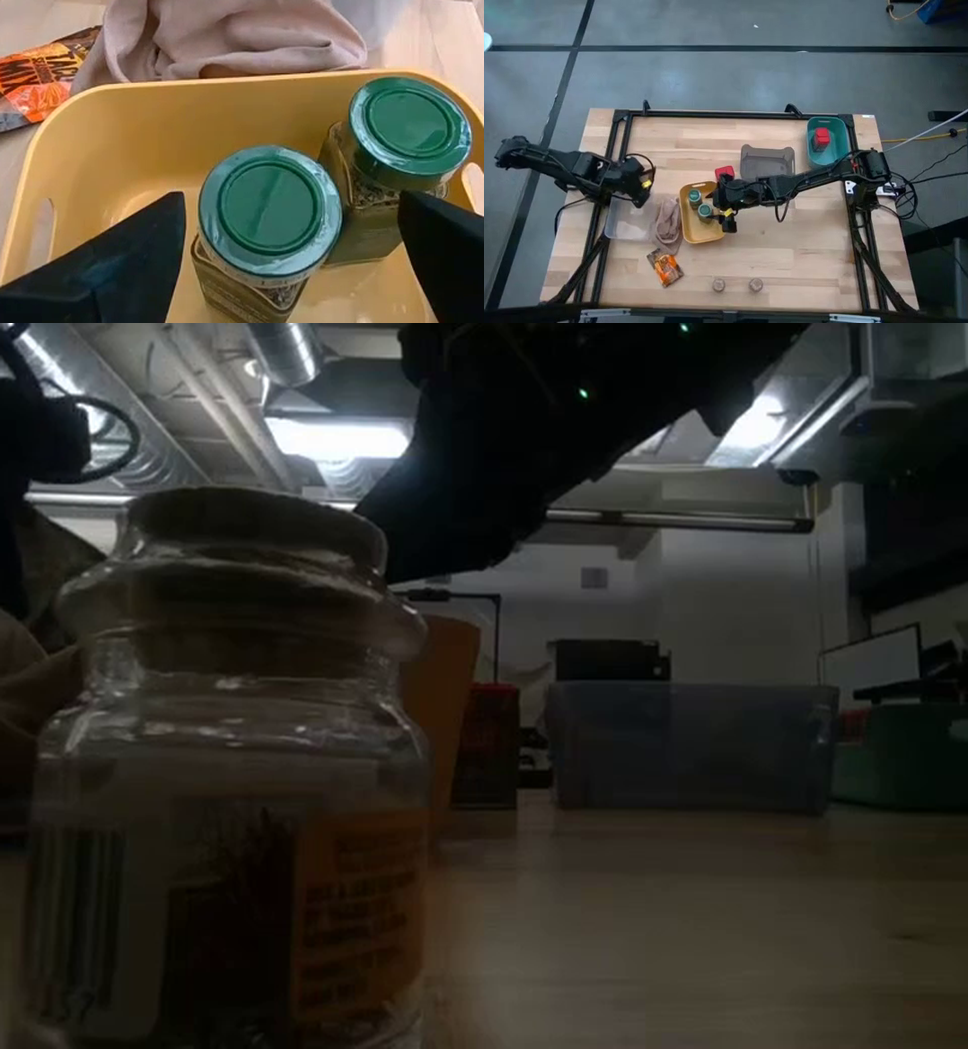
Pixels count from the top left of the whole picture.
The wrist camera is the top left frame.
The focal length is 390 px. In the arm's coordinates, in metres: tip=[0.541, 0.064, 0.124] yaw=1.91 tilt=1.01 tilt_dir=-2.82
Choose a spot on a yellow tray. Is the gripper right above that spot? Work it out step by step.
Yellow tray: at (128, 109)
Going straight down, the gripper lands at: (285, 226)
Error right in the image ≈ -0.070 m
Error up in the image ≈ 0.076 m
Image right, in the arm's axes = (cos(yaw), sin(yaw)) = (cos(1.91), sin(1.91)) = (-0.333, 0.943)
Image up, in the arm's axes = (-sin(yaw), cos(yaw)) = (-0.943, -0.333)
Move = error right × image right + error up × image up = -0.070 × (-0.333, 0.943) + 0.076 × (-0.943, -0.333) = (-0.048, -0.091) m
Goal = tip + move = (0.541, 0.064) + (-0.048, -0.091) = (0.493, -0.027) m
Length of the move = √((-0.048)² + (-0.091)²) = 0.103 m
Lined up (within 0.02 m)? 0.103 ≥ 0.02, so no
